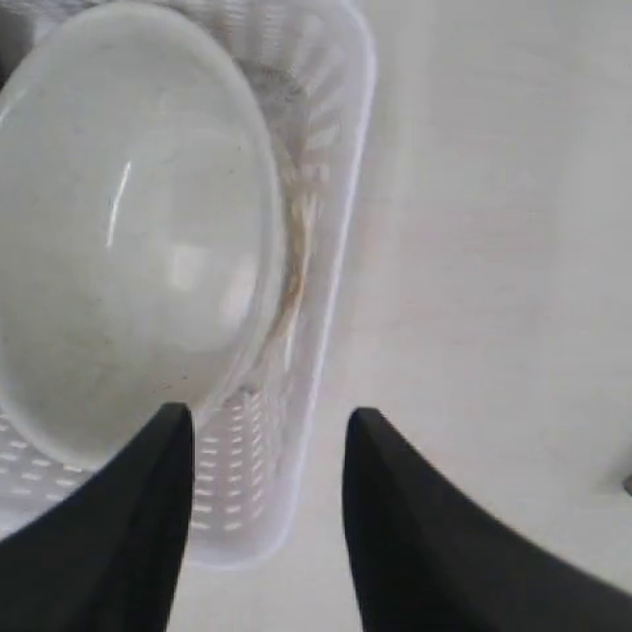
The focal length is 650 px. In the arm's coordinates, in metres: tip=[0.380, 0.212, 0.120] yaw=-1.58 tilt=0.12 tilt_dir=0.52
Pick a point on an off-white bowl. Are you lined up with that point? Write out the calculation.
Off-white bowl: at (125, 240)
Going straight down, the gripper lands at: (271, 294)
Offset right in the picture ~ -0.052 m
Offset up in the picture ~ 0.021 m
Picture right, in the arm's axes = (cos(yaw), sin(yaw)) = (cos(-1.58), sin(-1.58)) = (-0.009, -1.000)
Picture up, in the arm's axes = (-sin(yaw), cos(yaw)) = (1.000, -0.009)
Move = offset right * picture right + offset up * picture up = -0.052 * (-0.009, -1.000) + 0.021 * (1.000, -0.009) = (0.021, 0.052) m
Goal = tip + move = (0.380, 0.212) + (0.021, 0.052) = (0.401, 0.264) m
Length of the move = sqrt(0.021**2 + 0.052**2) = 0.056 m
Lined up (within 0.02 m)? 0.056 >= 0.02, so no
